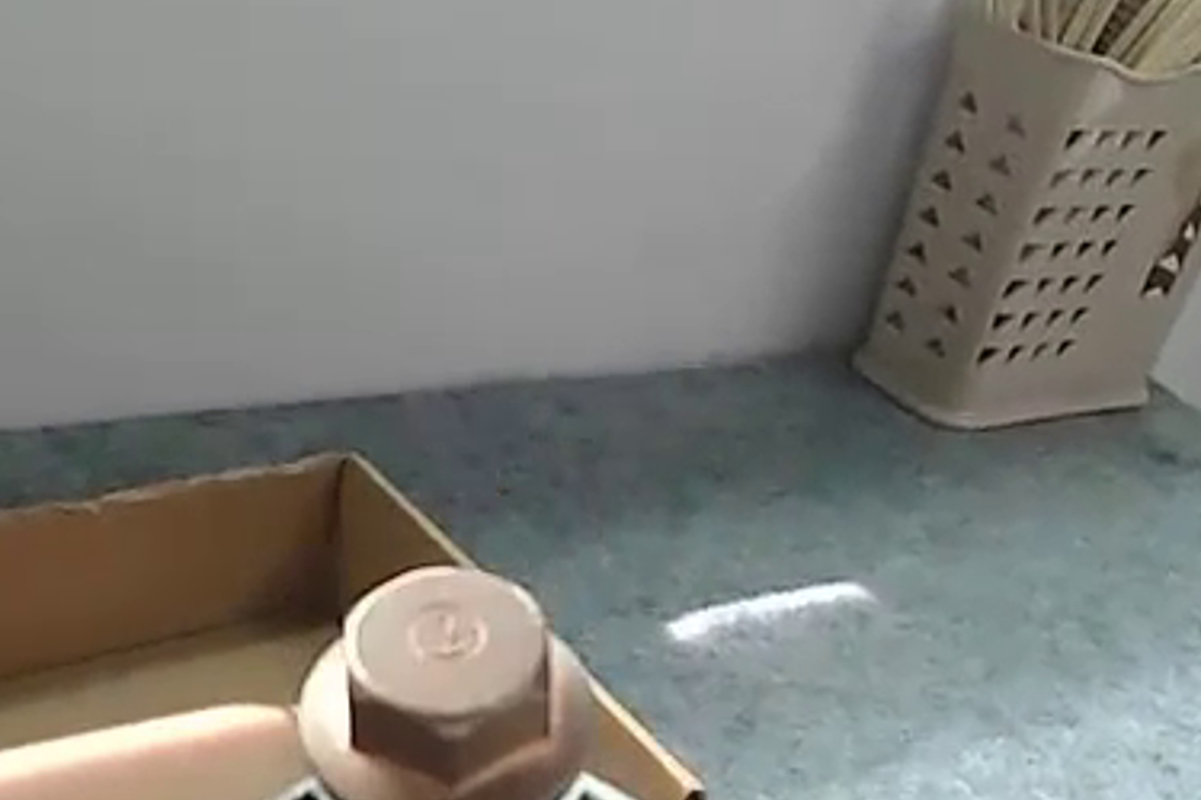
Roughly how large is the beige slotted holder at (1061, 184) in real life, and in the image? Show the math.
Real size ≈ 15.5 cm
Edges: (1010, 424), (1119, 69)
Size in pixels = sqrt((1119 - 1010)^2 + (424 - 69)^2) = 371 px
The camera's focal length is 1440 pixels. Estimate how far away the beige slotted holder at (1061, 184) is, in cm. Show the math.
Depth = focal length * real size / size in pixels = 1440 * 15.5 / 371 = 60.2 cm
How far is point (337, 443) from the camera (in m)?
0.511
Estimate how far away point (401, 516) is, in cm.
38.4
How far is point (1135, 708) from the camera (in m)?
0.467
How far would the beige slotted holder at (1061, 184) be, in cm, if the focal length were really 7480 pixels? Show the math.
Depth = focal length * real size / size in pixels = 7480 * 15.5 / 371 = 312.5 cm
